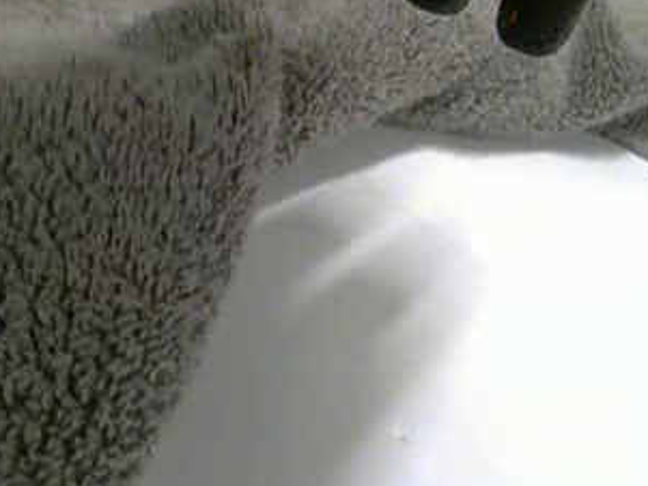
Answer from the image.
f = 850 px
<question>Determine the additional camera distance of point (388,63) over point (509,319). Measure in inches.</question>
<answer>Approximately 1.8 inches.</answer>
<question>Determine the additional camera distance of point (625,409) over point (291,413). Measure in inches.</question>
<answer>Approximately 1.8 inches.</answer>
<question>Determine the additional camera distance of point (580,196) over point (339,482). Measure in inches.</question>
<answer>Approximately 5.4 inches.</answer>
